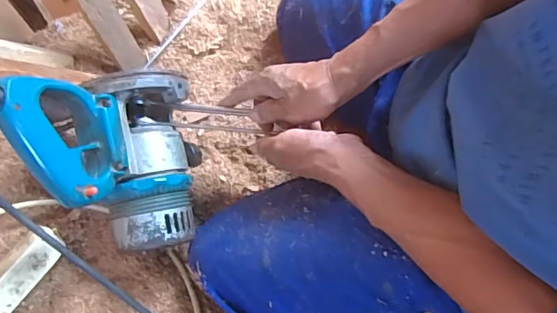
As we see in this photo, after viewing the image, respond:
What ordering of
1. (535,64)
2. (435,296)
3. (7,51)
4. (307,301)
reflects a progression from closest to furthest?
(535,64) → (435,296) → (307,301) → (7,51)

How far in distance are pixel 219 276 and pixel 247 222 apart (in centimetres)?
7.3

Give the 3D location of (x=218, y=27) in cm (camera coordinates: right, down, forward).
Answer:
(-10.3, -21.6, 80.1)

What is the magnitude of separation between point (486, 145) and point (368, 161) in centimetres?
15.3

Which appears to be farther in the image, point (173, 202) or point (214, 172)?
point (214, 172)

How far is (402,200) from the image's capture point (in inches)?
17.73

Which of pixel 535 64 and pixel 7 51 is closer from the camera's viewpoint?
pixel 535 64

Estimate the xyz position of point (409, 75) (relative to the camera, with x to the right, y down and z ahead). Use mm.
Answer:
(140, -86, 533)

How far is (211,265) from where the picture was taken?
55.9 cm

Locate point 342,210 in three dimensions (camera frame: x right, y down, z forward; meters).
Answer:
(0.067, 0.059, 0.512)

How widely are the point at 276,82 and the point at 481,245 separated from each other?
0.868ft

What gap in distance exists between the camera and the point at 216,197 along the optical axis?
66.4 centimetres

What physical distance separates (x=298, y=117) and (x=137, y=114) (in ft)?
0.715

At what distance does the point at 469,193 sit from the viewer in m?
0.390

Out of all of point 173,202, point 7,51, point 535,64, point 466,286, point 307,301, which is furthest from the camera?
point 7,51

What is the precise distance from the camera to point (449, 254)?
1.346 feet

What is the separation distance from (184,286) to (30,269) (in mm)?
197

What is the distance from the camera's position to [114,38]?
0.707 m

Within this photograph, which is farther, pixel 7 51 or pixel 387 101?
pixel 7 51

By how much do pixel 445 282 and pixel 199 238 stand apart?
0.300 m

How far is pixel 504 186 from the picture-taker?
321mm

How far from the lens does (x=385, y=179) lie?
1.547ft

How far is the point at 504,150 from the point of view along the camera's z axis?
0.337m
